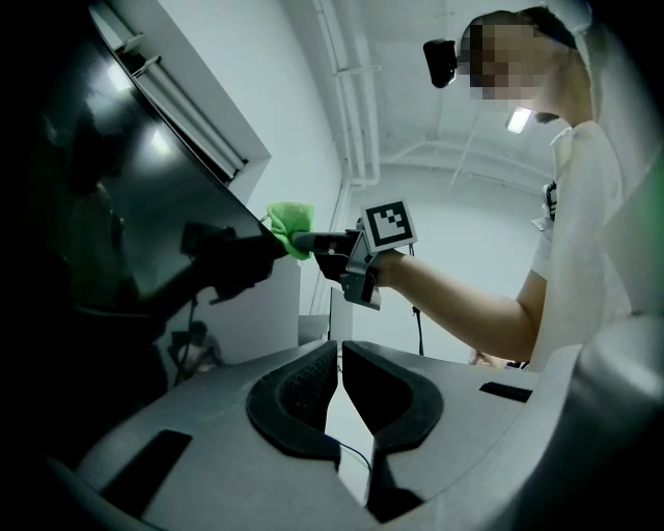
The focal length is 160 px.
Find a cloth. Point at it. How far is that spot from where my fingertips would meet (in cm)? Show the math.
Where the fingertips would meet: pixel (345, 335), depth ≈ 11.0 cm
Cloth: pixel (288, 220), depth ≈ 25.9 cm
Ahead = object depth − fingertip depth = 25.9 − 11.0 = 14.9 cm
Right of the fingertips ≈ -8.7 cm
Down from the fingertips ≈ -12.8 cm
Straight-line distance = √(ahead² + right² + down²) = √(14.9² + (-8.7)² + (-12.8)²) = 21.5 cm
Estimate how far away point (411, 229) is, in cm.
19.1
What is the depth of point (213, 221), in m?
0.11
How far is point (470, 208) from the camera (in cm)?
179.7
